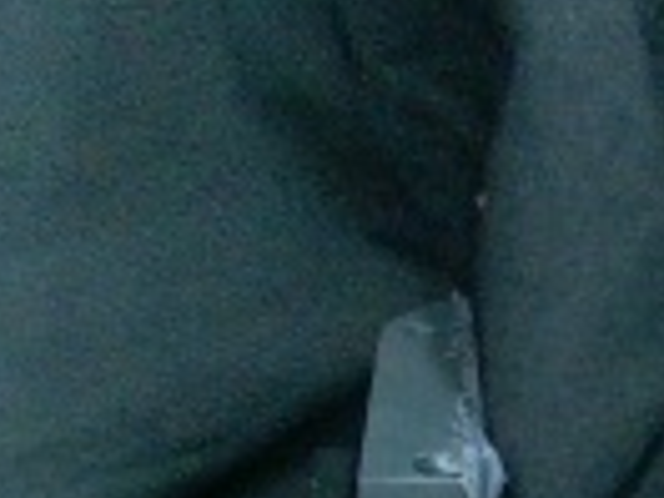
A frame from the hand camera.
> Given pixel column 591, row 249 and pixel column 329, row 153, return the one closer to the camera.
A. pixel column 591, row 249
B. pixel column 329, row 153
A
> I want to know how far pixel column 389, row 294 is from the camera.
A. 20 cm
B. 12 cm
B
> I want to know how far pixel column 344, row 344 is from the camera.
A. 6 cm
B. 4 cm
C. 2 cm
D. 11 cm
D
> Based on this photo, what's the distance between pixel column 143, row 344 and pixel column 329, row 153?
3 cm
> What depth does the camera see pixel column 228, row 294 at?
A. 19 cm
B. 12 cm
B
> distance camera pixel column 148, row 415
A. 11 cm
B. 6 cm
A
